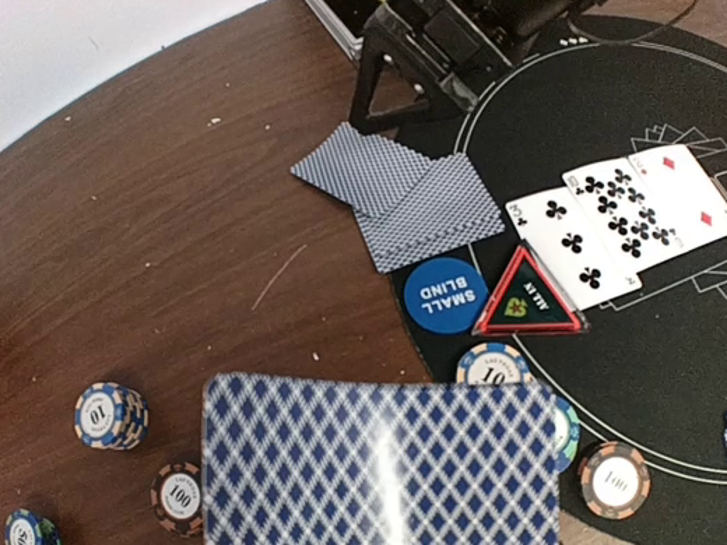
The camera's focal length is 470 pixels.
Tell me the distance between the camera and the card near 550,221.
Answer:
29.2 cm
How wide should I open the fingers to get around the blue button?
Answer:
4.6 cm
